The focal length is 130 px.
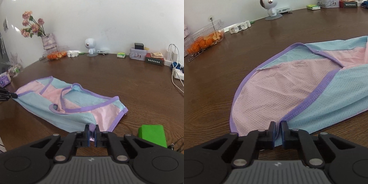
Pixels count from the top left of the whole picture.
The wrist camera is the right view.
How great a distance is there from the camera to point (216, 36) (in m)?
0.51

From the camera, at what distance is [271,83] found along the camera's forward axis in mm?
214

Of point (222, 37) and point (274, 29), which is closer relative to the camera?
point (274, 29)

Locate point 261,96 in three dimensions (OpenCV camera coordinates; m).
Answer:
(-0.022, 0.007, 0.200)

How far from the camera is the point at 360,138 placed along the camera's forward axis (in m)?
0.13

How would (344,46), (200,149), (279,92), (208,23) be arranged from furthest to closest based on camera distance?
(208,23), (344,46), (279,92), (200,149)

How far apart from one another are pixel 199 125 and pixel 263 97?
14.0 centimetres

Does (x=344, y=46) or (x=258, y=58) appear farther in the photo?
(x=258, y=58)

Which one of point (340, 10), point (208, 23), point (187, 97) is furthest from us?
point (208, 23)

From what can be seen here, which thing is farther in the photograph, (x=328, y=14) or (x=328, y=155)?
(x=328, y=14)

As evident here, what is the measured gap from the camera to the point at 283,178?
0.162 ft

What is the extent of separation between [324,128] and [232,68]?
258 mm

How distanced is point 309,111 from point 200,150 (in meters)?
0.13

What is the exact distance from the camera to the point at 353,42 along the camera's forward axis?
0.25m

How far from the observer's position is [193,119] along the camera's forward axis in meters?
0.23

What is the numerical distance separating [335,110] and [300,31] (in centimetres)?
30.6

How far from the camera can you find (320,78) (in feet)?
0.64

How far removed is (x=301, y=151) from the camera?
0.07 meters

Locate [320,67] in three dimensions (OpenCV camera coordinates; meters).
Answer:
(0.080, -0.045, 0.222)

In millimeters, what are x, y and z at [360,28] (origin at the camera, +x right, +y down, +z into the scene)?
(277, -211, 322)

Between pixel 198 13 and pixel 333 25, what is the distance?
26.21 inches

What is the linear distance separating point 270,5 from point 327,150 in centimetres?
59.8

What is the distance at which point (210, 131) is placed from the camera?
195 mm
